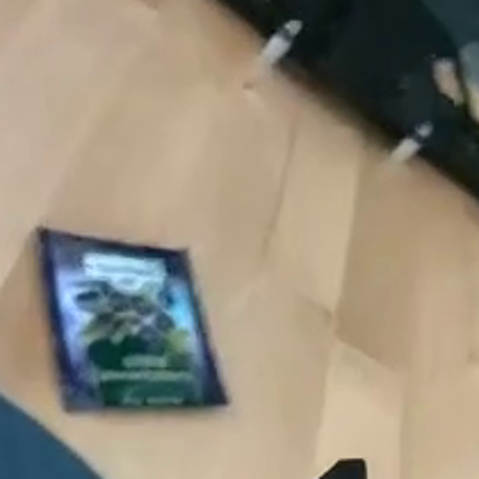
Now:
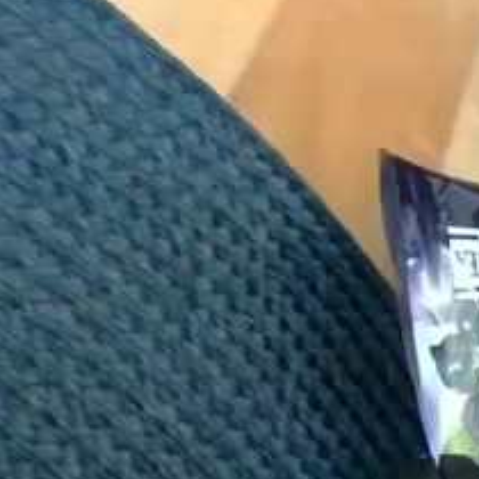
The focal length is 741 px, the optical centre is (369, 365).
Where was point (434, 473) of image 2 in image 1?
on the gripper
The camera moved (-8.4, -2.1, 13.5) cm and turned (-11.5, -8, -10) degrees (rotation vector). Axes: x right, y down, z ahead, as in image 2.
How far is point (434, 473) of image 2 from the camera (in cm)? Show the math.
In image 1: it moves with the camera, so can't triangulate
Depth by eye: about 10.0 cm
